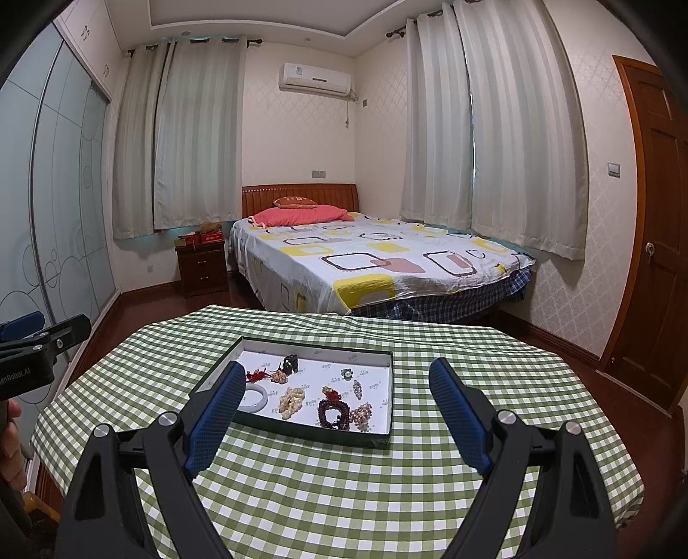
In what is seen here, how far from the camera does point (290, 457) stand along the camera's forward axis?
1.029ft

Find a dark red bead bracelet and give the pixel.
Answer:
[333,413]

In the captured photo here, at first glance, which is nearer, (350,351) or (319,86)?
(350,351)

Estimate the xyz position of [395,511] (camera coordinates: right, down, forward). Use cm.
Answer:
(7.2, 25.8, 23.0)

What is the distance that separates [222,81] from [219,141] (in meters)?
0.686

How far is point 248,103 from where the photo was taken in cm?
211.8

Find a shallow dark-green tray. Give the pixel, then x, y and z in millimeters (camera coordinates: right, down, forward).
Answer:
(310, 431), at (-35, 191, 334)

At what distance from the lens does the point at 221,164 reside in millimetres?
2145

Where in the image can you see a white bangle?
(257, 396)

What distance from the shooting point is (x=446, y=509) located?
0.220 meters

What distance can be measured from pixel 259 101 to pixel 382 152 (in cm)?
144.6

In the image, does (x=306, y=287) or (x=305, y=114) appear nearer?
(x=306, y=287)

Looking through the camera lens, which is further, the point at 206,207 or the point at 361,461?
the point at 206,207

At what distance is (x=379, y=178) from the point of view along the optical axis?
103.15 inches

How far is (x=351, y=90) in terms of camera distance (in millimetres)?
2492

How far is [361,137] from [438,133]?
126.6 cm

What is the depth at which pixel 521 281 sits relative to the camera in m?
1.281

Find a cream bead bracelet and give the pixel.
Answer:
(290,400)

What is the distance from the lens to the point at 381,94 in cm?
222.5

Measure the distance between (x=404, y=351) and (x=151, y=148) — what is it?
264.3 centimetres

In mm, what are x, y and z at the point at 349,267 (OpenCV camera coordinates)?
(51, -97, 936)
